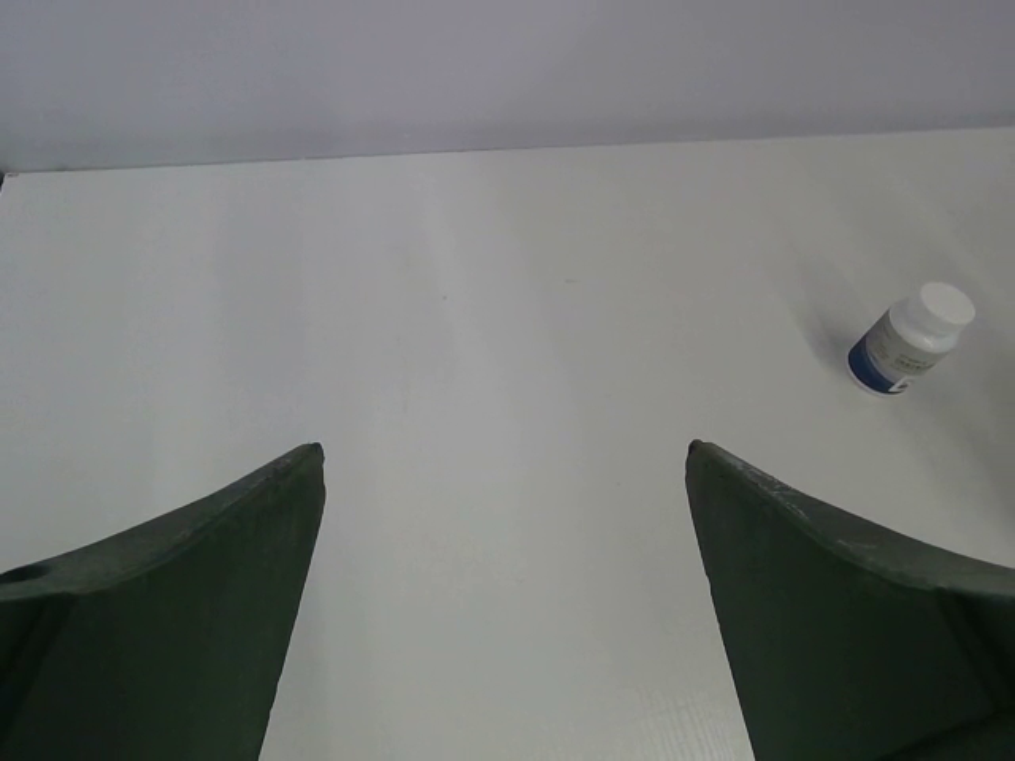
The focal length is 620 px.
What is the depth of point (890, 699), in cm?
6.7
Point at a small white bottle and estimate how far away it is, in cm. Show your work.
Position in the image: (914, 333)
Opposite edges: (885, 313), (935, 362)
Size in the image = √((935 - 885)² + (362 - 313)²) = 70 px
True size ≈ 4.9 cm
Depth = focal length · true size / size in the image = 620 · 4.9 / 70 = 43.4 cm
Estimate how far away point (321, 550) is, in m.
0.373
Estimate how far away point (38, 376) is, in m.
0.417
